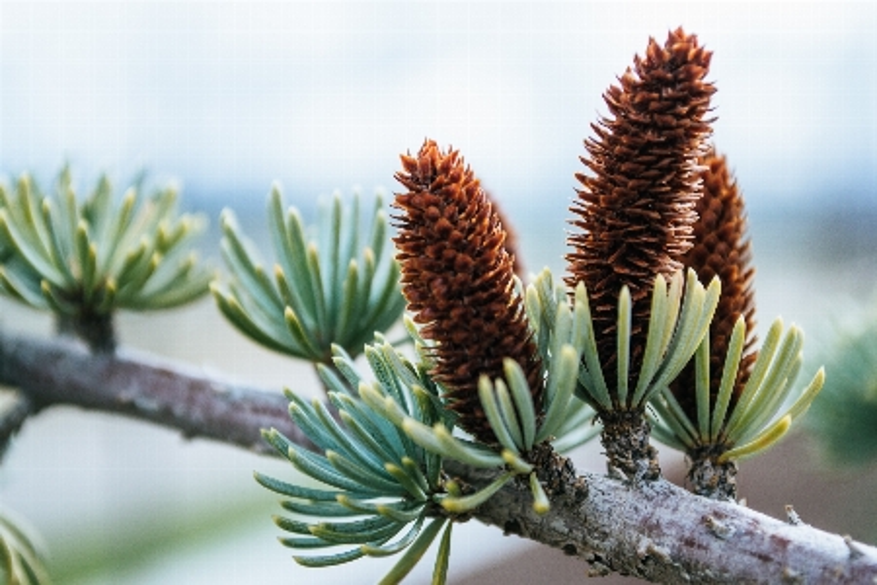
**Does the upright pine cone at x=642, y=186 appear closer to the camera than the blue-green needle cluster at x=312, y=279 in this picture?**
Yes.

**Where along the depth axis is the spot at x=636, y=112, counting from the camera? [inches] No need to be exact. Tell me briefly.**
Seen from the camera, the spot at x=636, y=112 lies at a depth of 6 in.

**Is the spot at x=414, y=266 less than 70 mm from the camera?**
No.

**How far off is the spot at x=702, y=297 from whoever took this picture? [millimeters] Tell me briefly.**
The spot at x=702, y=297 lies at roughly 160 mm from the camera.

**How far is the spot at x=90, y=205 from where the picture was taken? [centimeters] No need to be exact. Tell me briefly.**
Along the camera's viewing axis, the spot at x=90, y=205 is 25 cm out.

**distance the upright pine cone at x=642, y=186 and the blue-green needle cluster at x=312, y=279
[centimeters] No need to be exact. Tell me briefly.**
Straight-line distance, the upright pine cone at x=642, y=186 to the blue-green needle cluster at x=312, y=279: 7 cm.

